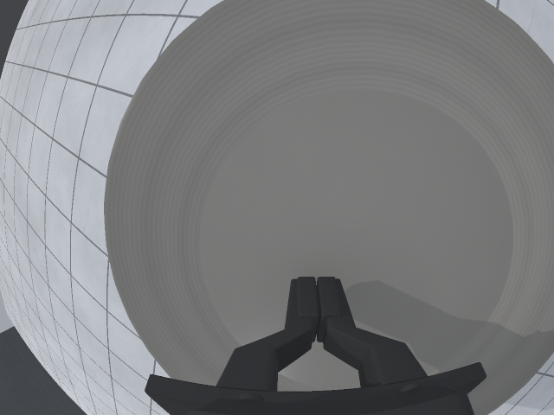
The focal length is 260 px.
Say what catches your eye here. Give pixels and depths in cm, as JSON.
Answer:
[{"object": "plate", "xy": [354, 188], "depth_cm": 9.1}]

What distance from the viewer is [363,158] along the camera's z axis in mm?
88

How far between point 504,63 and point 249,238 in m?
0.124

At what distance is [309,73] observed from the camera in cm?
8.5

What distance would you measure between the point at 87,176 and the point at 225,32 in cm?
12.2

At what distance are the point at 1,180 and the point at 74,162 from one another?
226 mm

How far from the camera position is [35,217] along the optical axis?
6.56 inches

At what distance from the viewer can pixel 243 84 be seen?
90mm

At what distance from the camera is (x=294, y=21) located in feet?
0.254

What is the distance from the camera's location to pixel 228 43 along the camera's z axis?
0.277 feet

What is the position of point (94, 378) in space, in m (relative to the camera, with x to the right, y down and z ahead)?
(-0.201, 0.185, 0.189)

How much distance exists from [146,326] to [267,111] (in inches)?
4.81

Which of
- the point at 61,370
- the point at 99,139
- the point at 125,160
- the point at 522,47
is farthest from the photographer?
the point at 61,370

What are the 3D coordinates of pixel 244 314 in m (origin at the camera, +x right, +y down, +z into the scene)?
(-0.015, 0.049, 0.112)

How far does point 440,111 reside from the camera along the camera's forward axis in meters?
0.077

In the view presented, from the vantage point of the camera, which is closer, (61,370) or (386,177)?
(386,177)

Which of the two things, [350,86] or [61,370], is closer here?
[350,86]

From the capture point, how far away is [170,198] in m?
0.106
